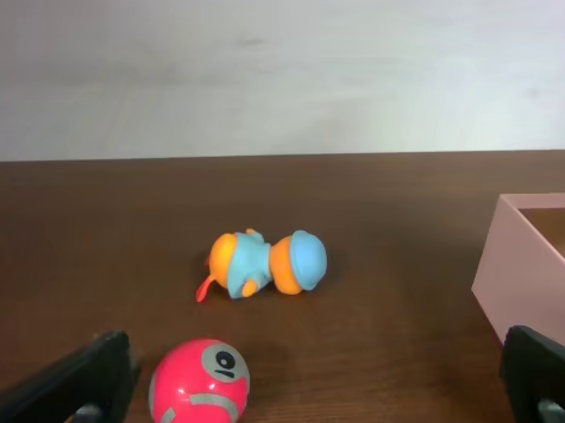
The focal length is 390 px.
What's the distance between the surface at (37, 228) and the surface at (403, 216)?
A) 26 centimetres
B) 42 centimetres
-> B) 42 centimetres
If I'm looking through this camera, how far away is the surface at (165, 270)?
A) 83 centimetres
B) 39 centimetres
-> B) 39 centimetres
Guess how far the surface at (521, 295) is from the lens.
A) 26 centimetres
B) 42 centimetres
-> A) 26 centimetres
